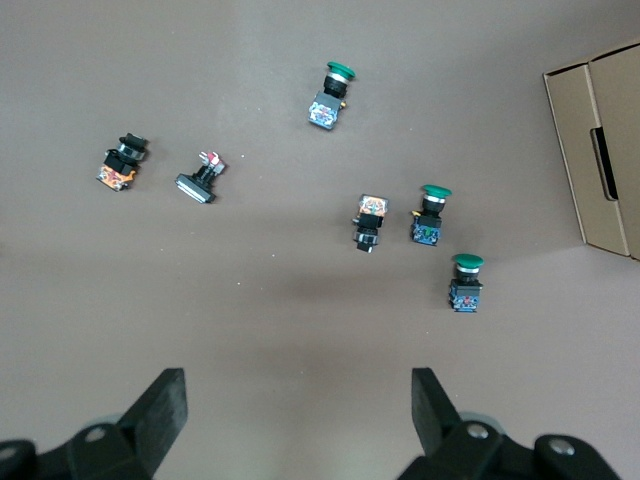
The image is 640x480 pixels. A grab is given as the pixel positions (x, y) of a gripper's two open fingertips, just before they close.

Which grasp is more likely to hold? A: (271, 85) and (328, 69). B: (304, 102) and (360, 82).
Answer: B

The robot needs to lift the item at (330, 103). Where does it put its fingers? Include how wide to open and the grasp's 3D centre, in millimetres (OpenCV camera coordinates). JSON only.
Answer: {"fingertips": [[312, 89], [352, 106]], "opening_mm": 58, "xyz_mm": [13, -188, 505]}

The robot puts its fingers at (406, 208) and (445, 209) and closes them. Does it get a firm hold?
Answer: Yes

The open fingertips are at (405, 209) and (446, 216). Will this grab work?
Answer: Yes

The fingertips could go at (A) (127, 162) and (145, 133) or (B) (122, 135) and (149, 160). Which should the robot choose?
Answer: B

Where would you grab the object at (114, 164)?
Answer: [[100, 145], [152, 178]]

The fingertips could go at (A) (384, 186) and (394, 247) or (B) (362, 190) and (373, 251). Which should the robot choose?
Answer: B

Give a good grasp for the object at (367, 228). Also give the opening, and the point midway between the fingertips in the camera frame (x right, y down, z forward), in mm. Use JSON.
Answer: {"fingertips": [[347, 216], [385, 227]], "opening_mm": 56, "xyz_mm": [61, -28, 541]}

